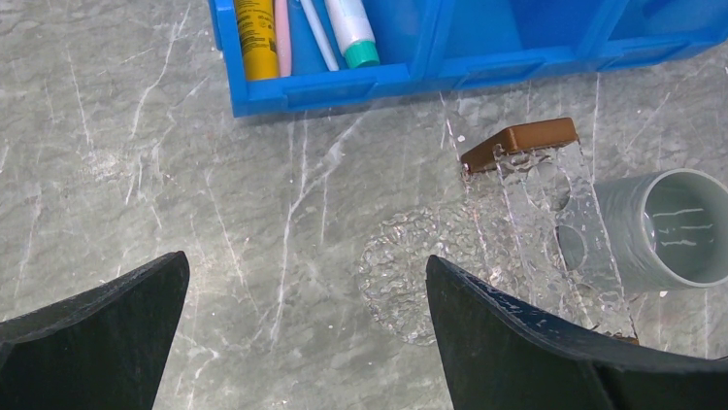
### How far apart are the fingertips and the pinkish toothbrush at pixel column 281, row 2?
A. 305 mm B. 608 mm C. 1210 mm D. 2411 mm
A.

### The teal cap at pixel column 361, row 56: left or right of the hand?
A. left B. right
B.

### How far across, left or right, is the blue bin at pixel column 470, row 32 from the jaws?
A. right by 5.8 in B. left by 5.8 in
A.

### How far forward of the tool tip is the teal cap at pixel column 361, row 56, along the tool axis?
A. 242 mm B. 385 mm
A.

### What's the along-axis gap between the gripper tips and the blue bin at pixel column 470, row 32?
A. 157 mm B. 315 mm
B.

